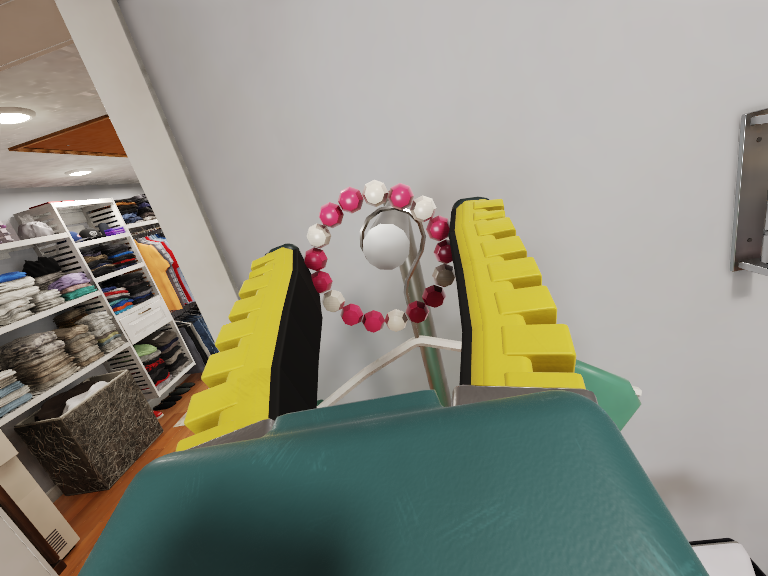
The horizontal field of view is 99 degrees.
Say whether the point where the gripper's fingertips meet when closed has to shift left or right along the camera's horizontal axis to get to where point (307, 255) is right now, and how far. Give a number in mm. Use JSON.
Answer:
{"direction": "left", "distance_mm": 31}

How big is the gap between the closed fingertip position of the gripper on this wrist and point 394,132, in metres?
0.433

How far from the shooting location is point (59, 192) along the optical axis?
3.119 m

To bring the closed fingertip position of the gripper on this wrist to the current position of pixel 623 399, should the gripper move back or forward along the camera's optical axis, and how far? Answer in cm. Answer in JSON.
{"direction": "forward", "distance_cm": 10.2}

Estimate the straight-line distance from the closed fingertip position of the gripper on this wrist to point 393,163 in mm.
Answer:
426

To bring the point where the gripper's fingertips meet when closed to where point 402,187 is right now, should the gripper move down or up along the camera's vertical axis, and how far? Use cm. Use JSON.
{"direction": "up", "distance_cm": 2.7}

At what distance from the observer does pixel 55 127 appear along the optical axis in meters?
1.796

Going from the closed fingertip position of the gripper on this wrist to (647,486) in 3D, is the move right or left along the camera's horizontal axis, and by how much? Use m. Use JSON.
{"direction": "right", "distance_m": 0.032}

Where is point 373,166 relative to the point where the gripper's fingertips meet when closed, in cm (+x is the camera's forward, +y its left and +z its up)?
(38.6, 1.5, 18.1)

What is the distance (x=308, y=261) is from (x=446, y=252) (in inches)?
2.33

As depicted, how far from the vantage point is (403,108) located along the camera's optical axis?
49.6cm

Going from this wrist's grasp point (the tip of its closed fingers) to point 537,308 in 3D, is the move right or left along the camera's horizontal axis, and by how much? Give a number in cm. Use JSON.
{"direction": "right", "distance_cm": 3.6}

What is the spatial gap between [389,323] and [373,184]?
0.199 feet

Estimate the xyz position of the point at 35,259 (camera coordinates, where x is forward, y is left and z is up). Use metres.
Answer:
(2.807, 2.978, 0.244)

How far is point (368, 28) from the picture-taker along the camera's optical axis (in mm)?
466

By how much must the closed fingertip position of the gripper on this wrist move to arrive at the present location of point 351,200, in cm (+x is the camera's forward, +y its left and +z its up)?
(-0.7, 1.1, 2.2)

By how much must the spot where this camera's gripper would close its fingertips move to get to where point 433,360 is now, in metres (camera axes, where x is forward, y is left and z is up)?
(0.255, -0.061, -0.100)

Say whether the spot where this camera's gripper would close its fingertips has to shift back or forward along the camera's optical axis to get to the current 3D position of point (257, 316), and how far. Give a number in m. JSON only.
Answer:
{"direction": "back", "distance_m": 0.039}

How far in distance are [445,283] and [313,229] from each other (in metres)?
0.061

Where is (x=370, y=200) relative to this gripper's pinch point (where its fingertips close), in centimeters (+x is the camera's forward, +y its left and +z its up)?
(-0.7, 0.4, 2.2)
